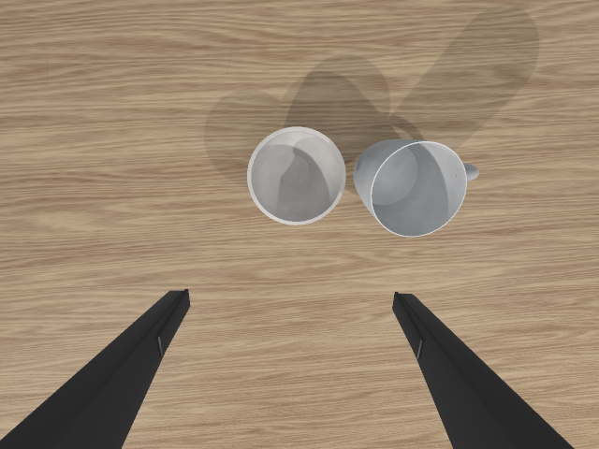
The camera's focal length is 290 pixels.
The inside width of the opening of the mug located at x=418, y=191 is 0.08 m.
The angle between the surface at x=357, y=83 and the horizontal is 0 degrees.
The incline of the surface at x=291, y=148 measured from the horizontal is 49 degrees.
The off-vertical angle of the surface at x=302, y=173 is 89 degrees.
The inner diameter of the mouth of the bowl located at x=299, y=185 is 0.09 m.
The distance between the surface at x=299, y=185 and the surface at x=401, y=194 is 0.12 m.
